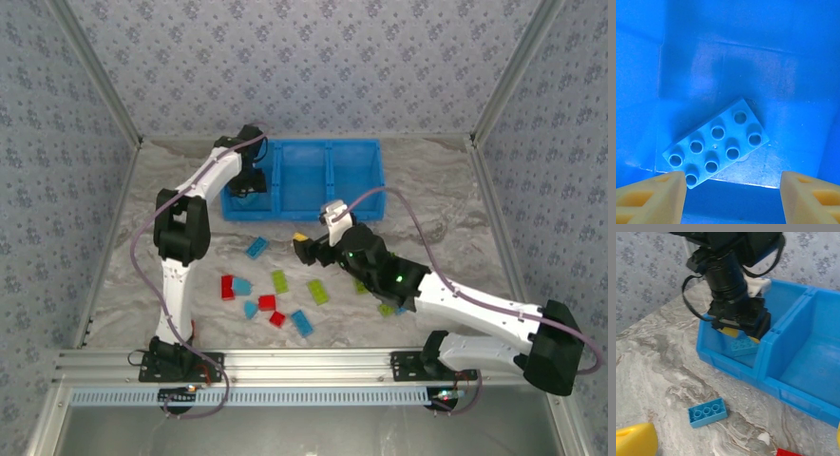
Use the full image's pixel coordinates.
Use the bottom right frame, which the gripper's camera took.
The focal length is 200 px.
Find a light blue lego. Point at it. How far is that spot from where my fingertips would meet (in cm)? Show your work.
Where the fingertips would meet: pixel (746, 430), depth ≈ 9.3 cm
Light blue lego: pixel (707, 412), depth ≈ 35.4 cm
Forward = object depth - fingertip depth = 35.4 - 9.3 = 26.1 cm
Right of the fingertips ≈ -6.7 cm
Down from the fingertips ≈ 6.6 cm
Distance = √(forward² + right² + down²) = √(26.1² + (-6.7)² + 6.6²) = 27.7 cm
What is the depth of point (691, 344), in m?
0.515
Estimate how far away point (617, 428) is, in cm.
36.6
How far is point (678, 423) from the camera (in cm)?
35.9
